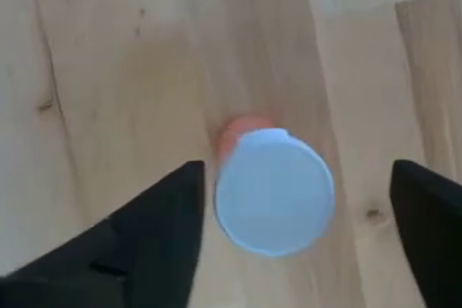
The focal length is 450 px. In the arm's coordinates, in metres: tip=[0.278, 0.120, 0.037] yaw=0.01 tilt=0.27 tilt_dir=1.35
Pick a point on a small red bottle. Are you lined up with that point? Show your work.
Small red bottle: at (272, 191)
Going straight down, the gripper lands at: (309, 185)
Gap right in the image ≈ -0.010 m
Gap up in the image ≈ 0.001 m
Image right, in the arm's axes = (cos(yaw), sin(yaw)) = (cos(0.01), sin(0.01)) = (1.000, 0.010)
Image up, in the arm's axes = (-sin(yaw), cos(yaw)) = (-0.010, 1.000)
Move = gap right · image right + gap up · image up = -0.010 · (1.000, 0.010) + 0.001 · (-0.010, 1.000) = (-0.010, 0.001) m
Target = tip + move = (0.278, 0.120) + (-0.010, 0.001) = (0.268, 0.121) m
Length of the move = √((-0.010)² + 0.001²) = 0.010 m
Lined up (within 0.02 m)? 0.010 < 0.02, so yes
